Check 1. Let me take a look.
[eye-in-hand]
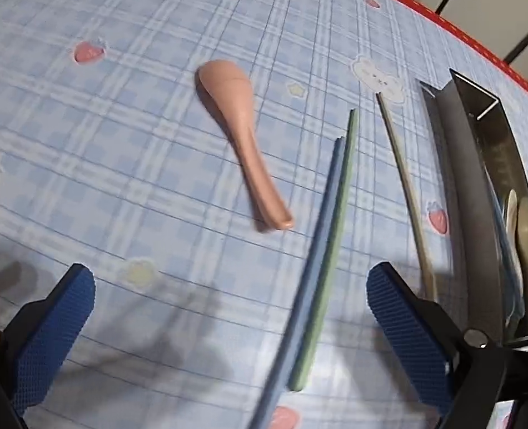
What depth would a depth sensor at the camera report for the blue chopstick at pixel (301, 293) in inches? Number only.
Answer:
8.3
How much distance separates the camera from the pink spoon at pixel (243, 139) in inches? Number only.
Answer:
9.1
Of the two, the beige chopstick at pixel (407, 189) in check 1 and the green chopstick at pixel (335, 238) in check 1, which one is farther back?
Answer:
beige chopstick
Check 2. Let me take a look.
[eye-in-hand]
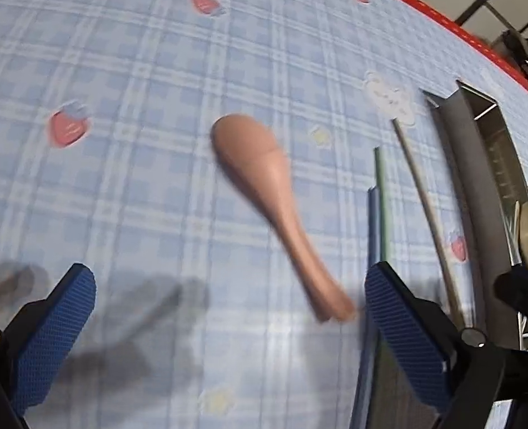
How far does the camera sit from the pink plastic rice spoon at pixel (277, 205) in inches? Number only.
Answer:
8.1
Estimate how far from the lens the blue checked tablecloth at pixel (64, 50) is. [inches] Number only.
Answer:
7.3
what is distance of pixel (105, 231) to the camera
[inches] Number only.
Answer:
6.6
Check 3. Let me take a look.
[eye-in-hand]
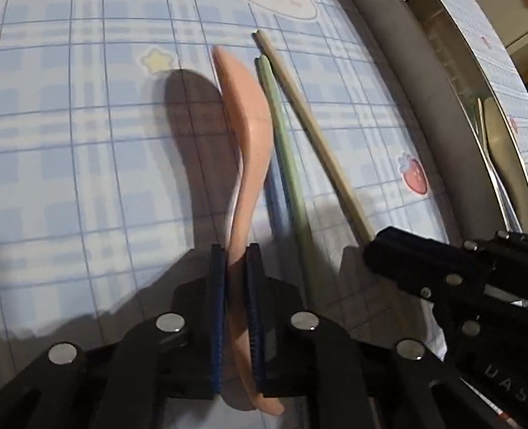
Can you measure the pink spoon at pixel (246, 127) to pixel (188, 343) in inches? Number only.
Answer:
2.9
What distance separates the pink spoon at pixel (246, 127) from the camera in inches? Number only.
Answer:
4.7
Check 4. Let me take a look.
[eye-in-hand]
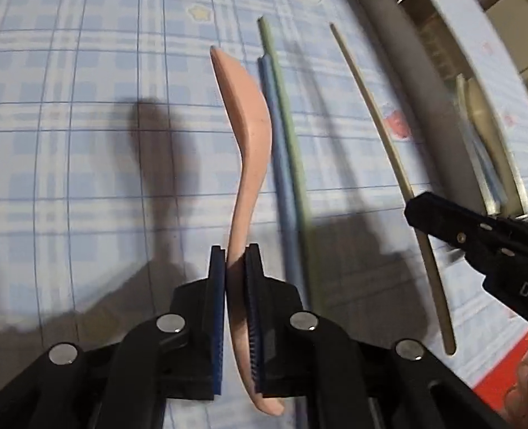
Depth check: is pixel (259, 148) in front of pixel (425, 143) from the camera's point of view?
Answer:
yes
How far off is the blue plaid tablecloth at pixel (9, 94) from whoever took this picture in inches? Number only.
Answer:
5.1
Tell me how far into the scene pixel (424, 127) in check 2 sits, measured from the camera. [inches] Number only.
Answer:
12.4
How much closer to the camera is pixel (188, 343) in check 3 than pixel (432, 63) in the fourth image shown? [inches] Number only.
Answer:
6.1
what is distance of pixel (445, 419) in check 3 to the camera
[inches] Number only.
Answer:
2.3
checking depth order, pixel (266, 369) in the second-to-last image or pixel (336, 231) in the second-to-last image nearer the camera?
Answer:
pixel (266, 369) in the second-to-last image
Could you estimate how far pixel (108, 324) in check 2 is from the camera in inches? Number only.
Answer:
6.1
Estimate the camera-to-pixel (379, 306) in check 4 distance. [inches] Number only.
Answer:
7.8
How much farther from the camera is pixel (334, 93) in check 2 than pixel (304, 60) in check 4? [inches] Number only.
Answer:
2.0
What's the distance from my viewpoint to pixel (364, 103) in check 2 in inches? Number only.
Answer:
11.2
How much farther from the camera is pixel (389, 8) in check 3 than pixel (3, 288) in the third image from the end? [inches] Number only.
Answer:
2.8
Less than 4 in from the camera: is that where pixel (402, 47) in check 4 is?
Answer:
no
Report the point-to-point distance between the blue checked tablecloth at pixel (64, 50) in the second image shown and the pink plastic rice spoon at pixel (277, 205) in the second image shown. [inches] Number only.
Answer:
7.0
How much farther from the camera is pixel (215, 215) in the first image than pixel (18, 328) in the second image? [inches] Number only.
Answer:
5.7
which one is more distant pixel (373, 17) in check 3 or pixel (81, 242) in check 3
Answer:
pixel (373, 17) in check 3
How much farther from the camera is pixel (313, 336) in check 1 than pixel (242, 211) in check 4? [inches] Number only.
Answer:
3.3
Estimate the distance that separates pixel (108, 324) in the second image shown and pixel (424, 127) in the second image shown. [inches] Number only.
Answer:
12.7
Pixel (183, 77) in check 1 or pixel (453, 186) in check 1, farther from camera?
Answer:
pixel (453, 186) in check 1
